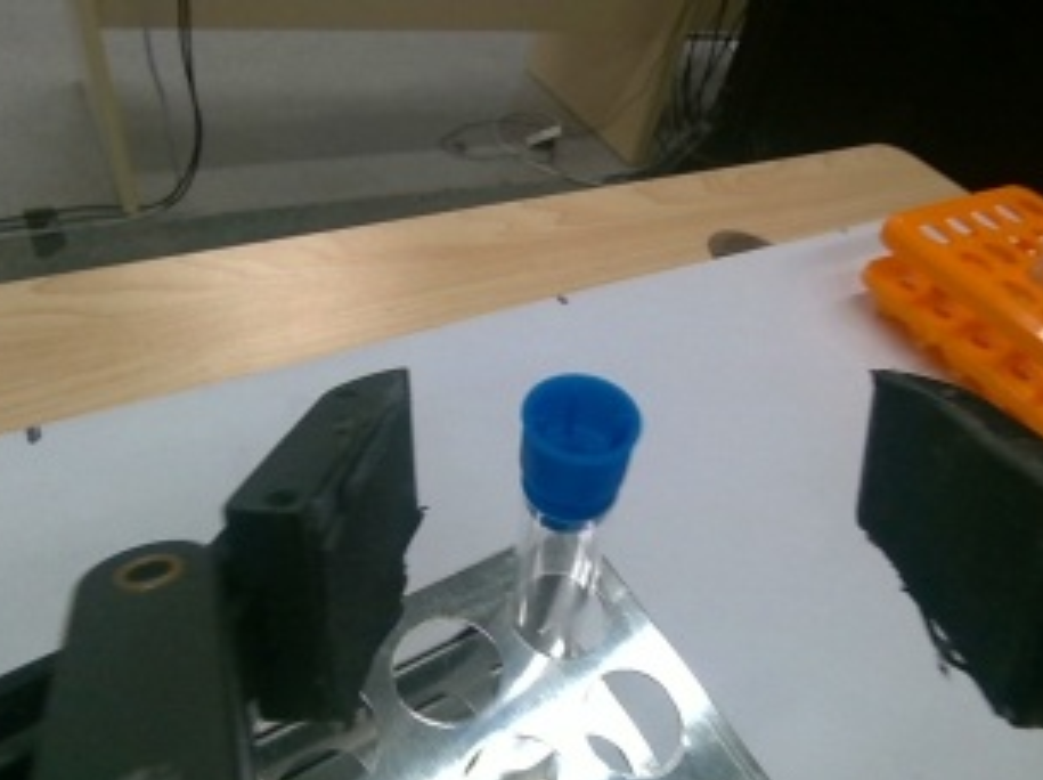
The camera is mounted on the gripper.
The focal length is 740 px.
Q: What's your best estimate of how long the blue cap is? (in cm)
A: 2 cm
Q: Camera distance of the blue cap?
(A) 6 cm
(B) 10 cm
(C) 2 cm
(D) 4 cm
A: B
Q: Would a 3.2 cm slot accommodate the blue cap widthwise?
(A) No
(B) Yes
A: B
